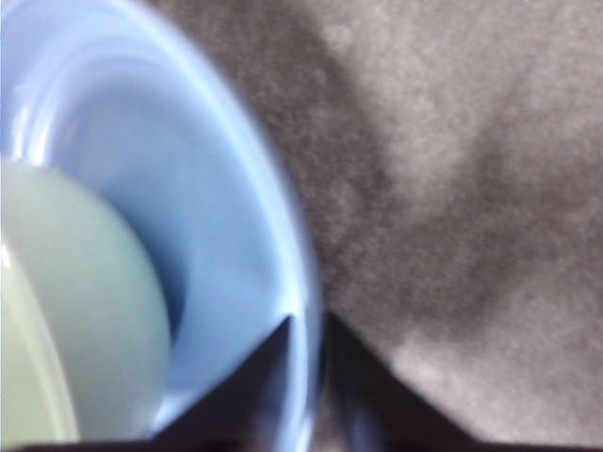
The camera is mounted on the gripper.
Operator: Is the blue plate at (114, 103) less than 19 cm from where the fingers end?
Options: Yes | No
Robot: Yes
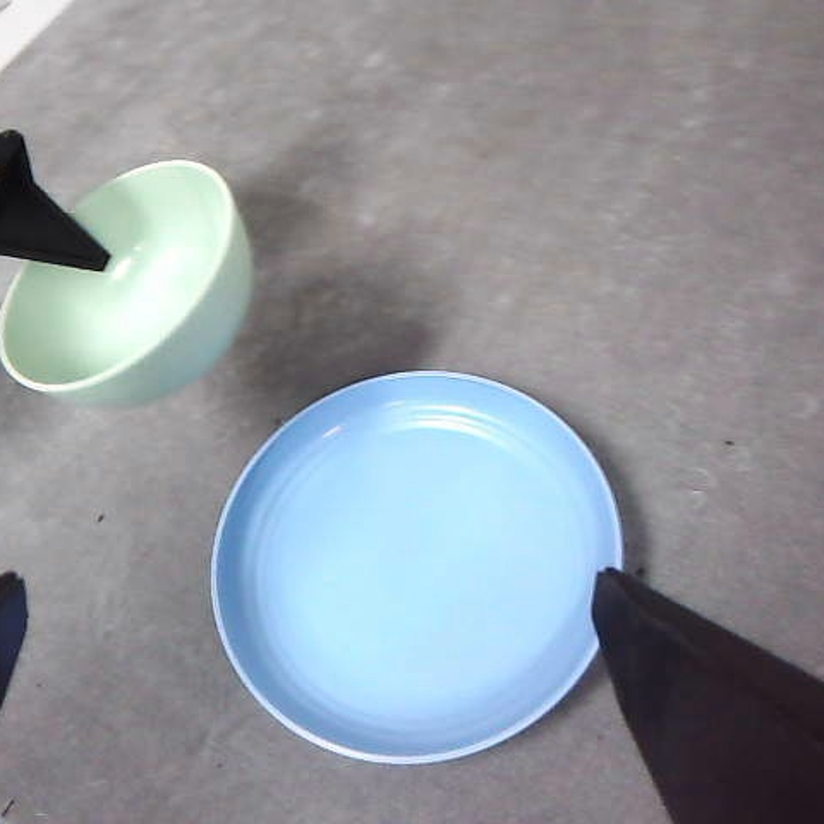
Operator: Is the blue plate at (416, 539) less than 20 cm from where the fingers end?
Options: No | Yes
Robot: No
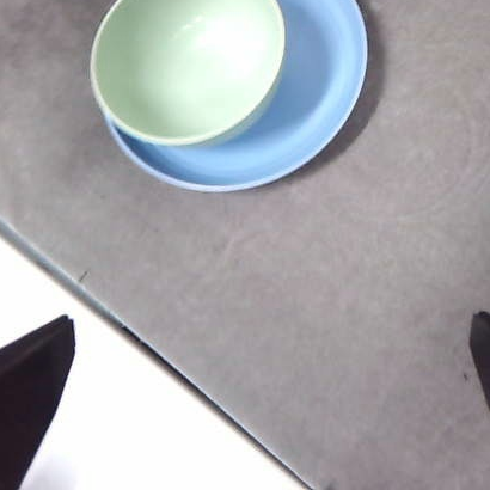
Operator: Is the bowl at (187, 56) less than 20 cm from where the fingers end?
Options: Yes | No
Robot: No
